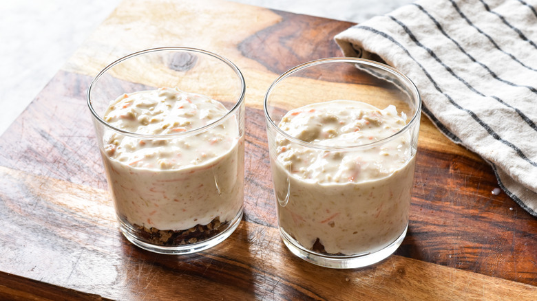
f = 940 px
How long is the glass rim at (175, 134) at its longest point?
It comes to about 8.4 cm.
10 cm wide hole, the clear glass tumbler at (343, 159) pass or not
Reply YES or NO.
YES
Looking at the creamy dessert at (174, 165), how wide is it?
7.7 cm, roughly.
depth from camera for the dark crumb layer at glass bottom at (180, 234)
It's about 53.2 cm away.
